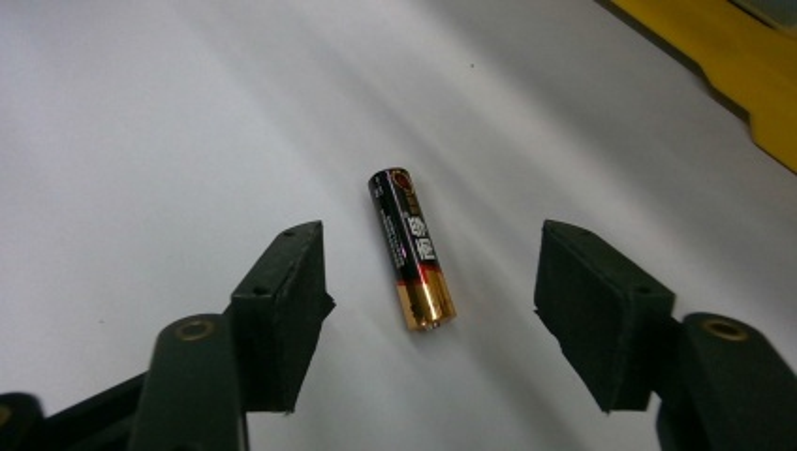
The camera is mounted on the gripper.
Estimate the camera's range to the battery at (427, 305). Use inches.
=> About 4.5 in.
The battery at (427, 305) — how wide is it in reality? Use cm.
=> That'd be about 1.3 cm.
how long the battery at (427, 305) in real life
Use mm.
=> Estimated 49 mm.
